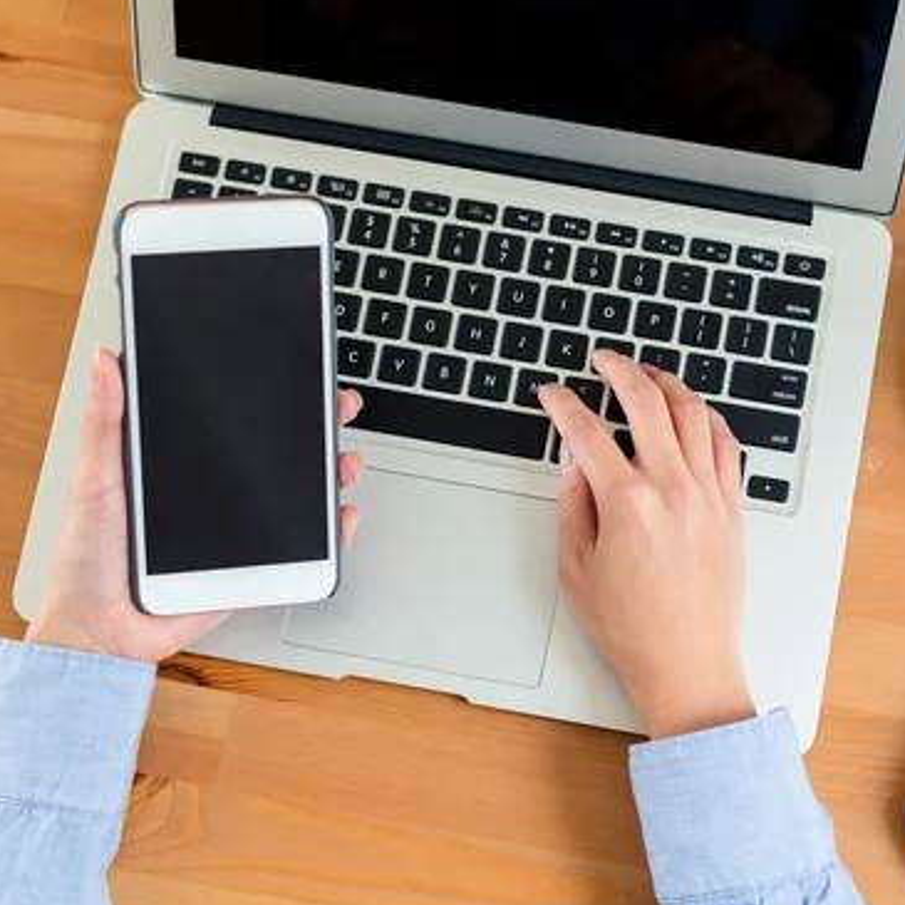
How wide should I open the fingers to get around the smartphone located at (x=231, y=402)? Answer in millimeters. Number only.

78

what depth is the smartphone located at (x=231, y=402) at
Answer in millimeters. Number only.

868

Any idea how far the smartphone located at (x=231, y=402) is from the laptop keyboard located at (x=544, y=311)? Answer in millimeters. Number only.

131

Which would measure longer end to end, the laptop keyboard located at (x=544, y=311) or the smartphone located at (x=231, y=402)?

laptop keyboard

